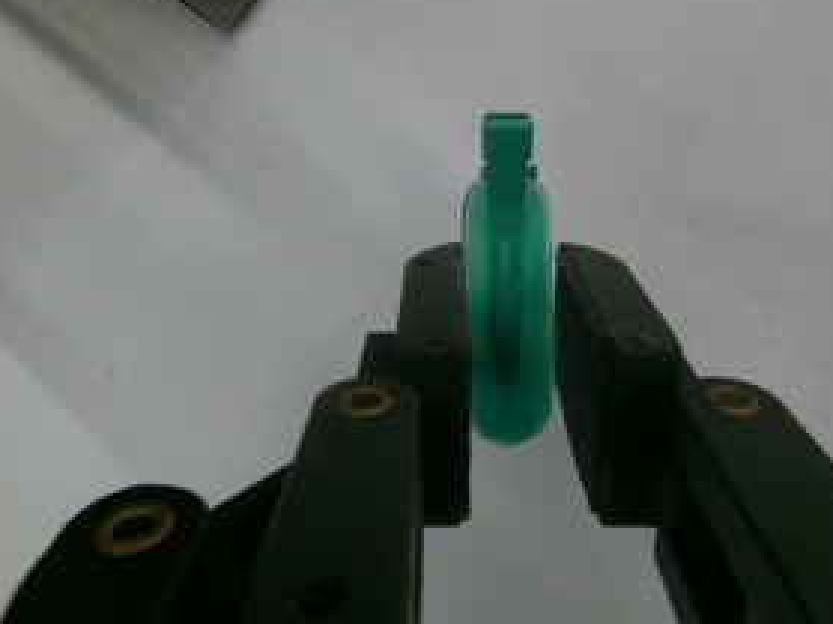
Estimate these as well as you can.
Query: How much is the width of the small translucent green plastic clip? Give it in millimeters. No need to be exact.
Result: 12 mm
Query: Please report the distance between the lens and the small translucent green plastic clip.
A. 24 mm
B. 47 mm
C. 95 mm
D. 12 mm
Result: C.
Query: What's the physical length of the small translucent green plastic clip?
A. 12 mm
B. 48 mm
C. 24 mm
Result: B.
